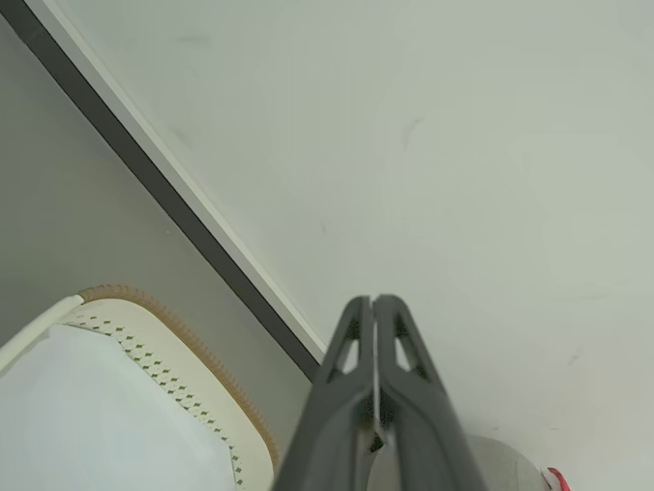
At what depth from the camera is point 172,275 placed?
67.4 cm

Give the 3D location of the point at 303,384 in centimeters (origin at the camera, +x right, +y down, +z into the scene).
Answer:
(-4.0, 24.3, 81.7)

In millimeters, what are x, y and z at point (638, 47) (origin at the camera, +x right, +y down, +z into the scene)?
(316, -202, 461)

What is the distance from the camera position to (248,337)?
0.75m

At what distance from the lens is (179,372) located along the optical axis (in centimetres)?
48.5

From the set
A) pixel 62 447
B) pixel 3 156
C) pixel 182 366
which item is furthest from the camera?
pixel 3 156

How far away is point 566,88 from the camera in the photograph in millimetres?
497

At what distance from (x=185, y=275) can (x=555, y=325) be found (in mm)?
545

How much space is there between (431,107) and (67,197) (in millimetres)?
443

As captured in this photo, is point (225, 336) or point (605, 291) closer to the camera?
point (605, 291)

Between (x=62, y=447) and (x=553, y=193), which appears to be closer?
(x=62, y=447)

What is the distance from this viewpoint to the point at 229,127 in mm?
616

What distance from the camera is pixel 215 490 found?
501 mm

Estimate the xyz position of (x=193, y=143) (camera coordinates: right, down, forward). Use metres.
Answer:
(-0.174, -0.133, 0.641)

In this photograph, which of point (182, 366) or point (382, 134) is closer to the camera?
point (182, 366)

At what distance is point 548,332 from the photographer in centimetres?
67.5

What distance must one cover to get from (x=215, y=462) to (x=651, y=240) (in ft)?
1.93

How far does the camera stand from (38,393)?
1.323 ft

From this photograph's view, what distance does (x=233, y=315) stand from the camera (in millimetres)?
745

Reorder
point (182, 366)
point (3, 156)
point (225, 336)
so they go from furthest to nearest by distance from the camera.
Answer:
point (225, 336) → point (3, 156) → point (182, 366)

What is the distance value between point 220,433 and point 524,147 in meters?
0.47

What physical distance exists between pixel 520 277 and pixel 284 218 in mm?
337

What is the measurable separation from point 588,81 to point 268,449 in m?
0.52
